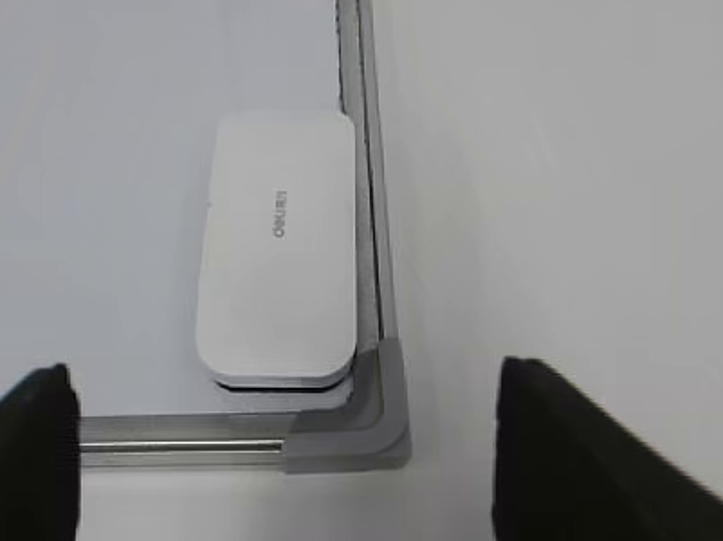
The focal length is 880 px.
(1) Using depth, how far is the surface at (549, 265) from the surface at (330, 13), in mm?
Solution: They're about 180 millimeters apart.
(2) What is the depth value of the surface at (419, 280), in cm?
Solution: 38.0 centimeters or so.
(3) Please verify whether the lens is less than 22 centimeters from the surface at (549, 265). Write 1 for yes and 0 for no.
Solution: 0
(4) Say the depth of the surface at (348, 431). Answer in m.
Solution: That's 0.330 meters.
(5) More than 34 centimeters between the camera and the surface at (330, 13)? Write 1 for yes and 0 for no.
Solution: 1
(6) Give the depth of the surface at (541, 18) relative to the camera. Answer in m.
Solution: 0.465 meters.
